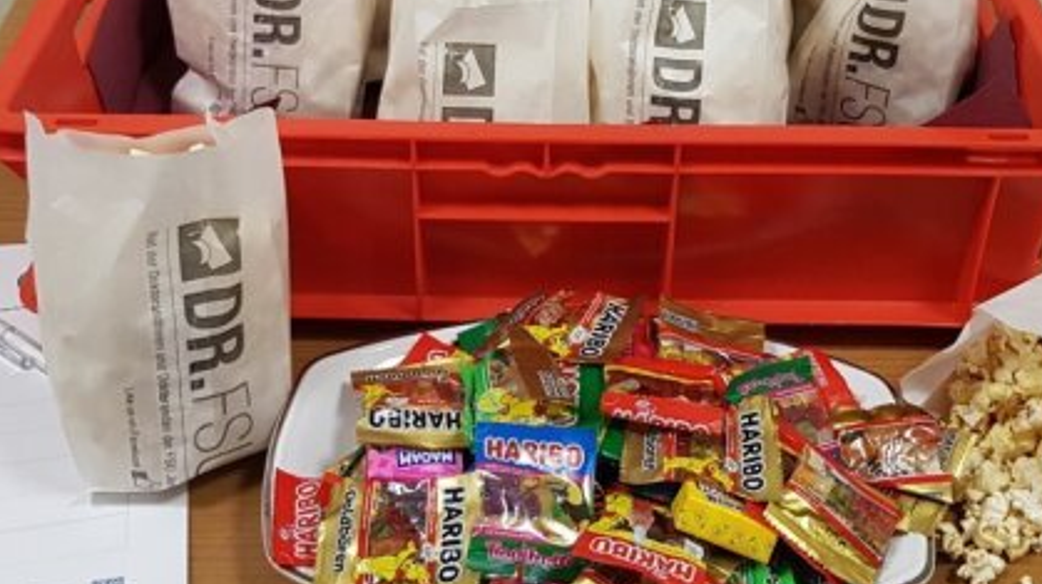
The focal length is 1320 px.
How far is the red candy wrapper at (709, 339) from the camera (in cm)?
61.6
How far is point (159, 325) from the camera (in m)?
0.55
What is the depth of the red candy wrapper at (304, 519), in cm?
55.4
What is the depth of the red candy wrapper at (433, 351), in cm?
61.7
